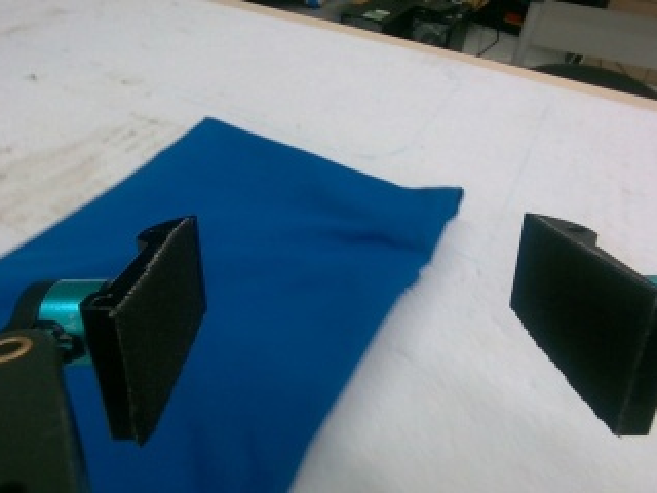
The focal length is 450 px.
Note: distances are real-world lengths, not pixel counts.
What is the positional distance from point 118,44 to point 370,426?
1.369ft

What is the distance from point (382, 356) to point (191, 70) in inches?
12.01

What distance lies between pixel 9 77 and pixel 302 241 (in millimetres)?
308

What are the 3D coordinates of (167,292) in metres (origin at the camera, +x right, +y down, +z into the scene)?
(-0.031, 0.009, 0.085)

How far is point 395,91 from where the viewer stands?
14.38 inches

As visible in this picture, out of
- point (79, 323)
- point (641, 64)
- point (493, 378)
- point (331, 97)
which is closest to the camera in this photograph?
point (79, 323)

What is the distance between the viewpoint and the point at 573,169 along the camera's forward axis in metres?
0.295

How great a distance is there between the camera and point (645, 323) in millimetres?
72

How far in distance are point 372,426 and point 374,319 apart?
4.7 centimetres

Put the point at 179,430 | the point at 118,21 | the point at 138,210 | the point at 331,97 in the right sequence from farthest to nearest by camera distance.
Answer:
the point at 118,21 → the point at 331,97 → the point at 138,210 → the point at 179,430

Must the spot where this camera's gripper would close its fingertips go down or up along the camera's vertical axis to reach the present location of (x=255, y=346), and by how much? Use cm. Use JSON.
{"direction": "down", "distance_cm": 3.4}

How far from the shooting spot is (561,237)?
9.0 centimetres

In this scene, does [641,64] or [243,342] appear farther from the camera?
[641,64]

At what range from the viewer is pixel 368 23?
4.978 ft

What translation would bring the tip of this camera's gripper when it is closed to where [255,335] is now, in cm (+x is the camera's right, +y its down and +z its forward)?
(-3.5, 3.0, 7.0)

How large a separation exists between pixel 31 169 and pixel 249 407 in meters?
0.207

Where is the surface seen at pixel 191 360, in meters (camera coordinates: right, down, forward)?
(-0.054, 0.045, 0.174)

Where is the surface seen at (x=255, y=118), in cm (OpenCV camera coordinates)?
(-5.2, -9.2, 31.9)

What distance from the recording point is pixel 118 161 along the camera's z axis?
270 millimetres

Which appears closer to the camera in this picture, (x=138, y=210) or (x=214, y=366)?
(x=214, y=366)

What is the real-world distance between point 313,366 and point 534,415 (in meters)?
0.085

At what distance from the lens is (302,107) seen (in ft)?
1.099

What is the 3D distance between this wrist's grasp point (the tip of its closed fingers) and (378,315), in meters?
0.089

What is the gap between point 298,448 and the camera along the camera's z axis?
15.3 cm

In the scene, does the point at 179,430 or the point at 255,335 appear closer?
the point at 179,430

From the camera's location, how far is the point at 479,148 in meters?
0.307

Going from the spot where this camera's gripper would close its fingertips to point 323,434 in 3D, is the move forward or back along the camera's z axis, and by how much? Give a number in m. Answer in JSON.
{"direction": "forward", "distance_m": 0.046}
